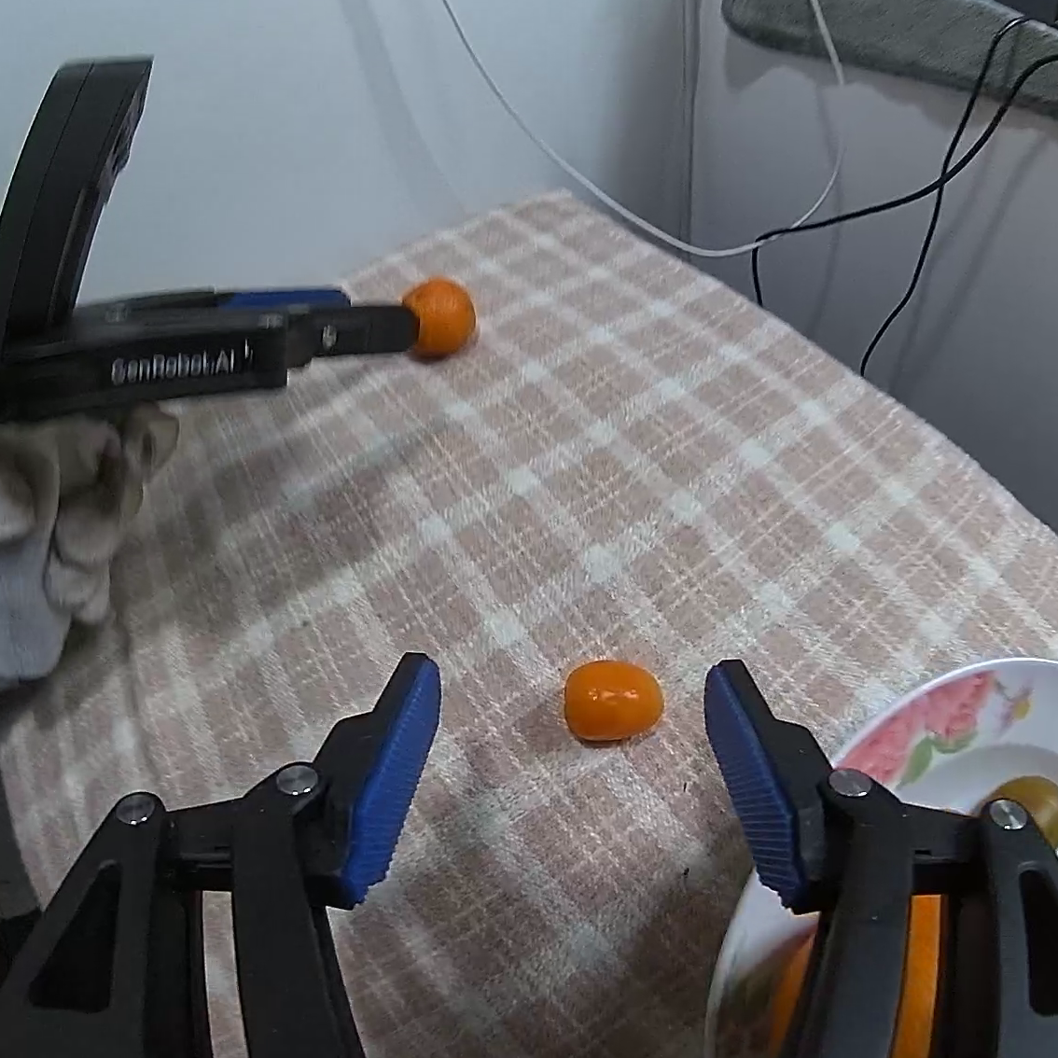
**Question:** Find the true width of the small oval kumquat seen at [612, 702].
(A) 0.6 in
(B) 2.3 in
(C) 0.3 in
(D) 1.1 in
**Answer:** (D) 1.1 in

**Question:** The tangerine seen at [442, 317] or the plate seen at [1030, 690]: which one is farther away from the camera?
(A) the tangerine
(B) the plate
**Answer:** (A) the tangerine

